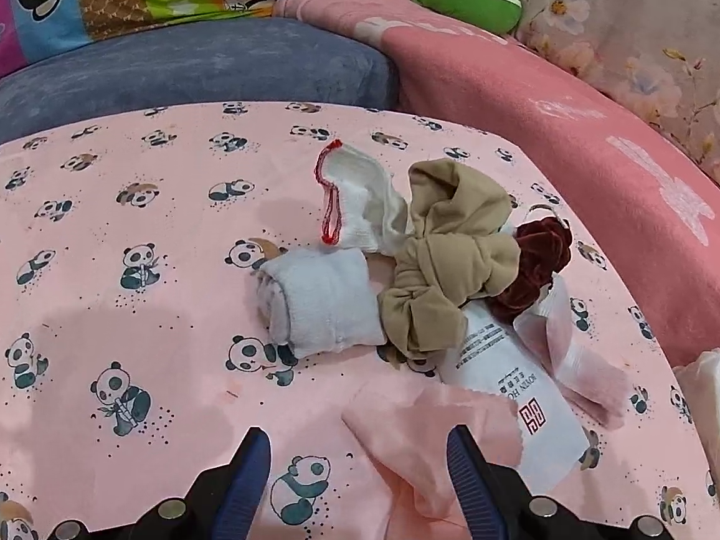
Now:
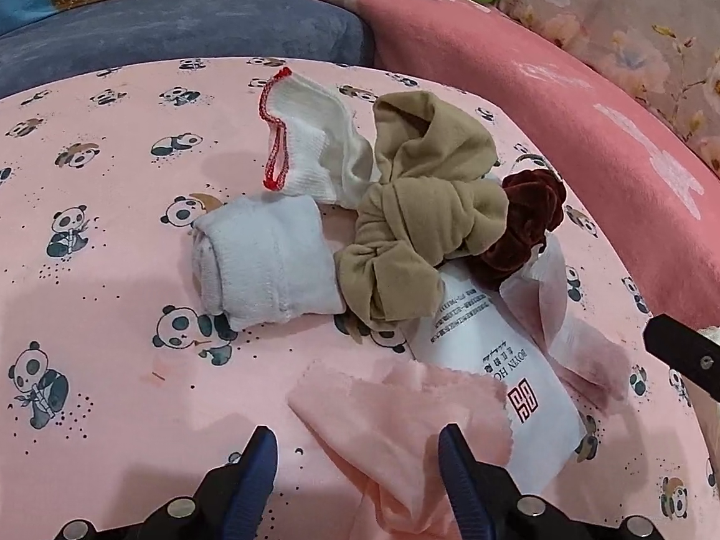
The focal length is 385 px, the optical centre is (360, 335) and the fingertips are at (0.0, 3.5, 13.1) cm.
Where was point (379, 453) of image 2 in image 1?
[410, 458]
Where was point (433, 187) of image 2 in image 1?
[458, 242]
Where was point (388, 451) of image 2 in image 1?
[418, 456]
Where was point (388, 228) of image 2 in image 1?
[422, 275]
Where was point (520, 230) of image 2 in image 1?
[530, 273]
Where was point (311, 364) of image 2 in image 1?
[361, 386]
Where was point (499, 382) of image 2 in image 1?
[512, 400]
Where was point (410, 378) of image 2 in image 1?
[437, 397]
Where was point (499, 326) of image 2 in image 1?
[513, 354]
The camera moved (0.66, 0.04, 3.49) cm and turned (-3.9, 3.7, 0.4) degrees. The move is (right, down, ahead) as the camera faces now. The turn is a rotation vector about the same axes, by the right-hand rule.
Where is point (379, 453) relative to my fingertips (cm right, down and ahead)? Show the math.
Match in image 1: (410, 458)
Lens distortion: small
Corrected for the turn = (410, 458) rotated by (3.9, -3.7, -0.4) degrees = (385, 429)
Parallax in y = 429 - 453 = -24 px
Pixels from centre = 429 - 335 = 94 px
Depth = (focal length × move down - pixels from centre × move ahead) / parallax = (385 × 0.04 - 94 × 3.49) / (-24) = (15.4 - 328.06) / (-24) = -312.66 / (-24) = 13.0 cm
Right of the camera = (x - centre x) × depth / focal length = (379 - 360) × 13.0 / 385 = 0.6 cm
Down from the camera = (y - centre y) × depth / focal length = (453 - 335) × 13.0 / 385 = 4.0 cm
Offset = (right, down, depth) - fingertips = (0.6, 4.0, 13.0) - (0.0, 3.5, 13.1) = (0.6, 0.5, -0.1) cm
Between the fingers? yes
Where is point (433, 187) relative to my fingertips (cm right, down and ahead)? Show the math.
Match in image 1: (458, 242)
Lens distortion: too large to triangulate
Estimated depth ≈ 13.3 cm
Right of the camera ≈ 2.7 cm
Down from the camera ≈ -5.5 cm
Offset = (right, down, depth) - fingertips = (2.7, -5.5, 13.3) - (0.0, 3.5, 13.1) = (2.7, -9.0, 0.2) cm
Between the fingers? no
